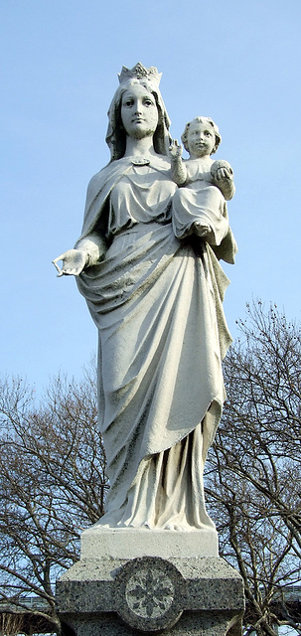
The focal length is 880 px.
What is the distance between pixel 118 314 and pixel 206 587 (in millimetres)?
1996

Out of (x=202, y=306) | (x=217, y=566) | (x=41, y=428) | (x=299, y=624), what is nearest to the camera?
(x=217, y=566)

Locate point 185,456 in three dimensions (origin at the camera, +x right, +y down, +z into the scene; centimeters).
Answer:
(22, 89, 567)

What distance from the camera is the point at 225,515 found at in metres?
18.8

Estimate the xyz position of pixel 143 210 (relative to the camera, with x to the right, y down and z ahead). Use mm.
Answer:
(-51, -796, 6488)

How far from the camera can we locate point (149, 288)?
6.14 metres

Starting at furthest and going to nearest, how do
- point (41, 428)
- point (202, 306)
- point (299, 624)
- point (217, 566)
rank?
point (41, 428), point (299, 624), point (202, 306), point (217, 566)

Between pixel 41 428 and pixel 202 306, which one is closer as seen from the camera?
pixel 202 306

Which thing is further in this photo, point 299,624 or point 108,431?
point 299,624

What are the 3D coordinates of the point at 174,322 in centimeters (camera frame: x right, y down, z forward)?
(16, 3, 591)

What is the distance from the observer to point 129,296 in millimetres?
6094

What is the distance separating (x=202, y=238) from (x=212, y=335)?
765mm

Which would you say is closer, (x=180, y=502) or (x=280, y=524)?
(x=180, y=502)

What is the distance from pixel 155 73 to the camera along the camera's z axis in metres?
7.18

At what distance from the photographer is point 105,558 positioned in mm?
5254

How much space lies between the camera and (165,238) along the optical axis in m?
6.31

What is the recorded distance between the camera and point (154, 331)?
5938 mm

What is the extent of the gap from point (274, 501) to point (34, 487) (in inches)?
255

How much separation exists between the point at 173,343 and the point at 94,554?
1.45 metres

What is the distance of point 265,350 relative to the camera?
20016 mm

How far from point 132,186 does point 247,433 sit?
529 inches

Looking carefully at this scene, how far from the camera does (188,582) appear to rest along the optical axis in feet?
16.3

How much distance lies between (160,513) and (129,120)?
311 cm
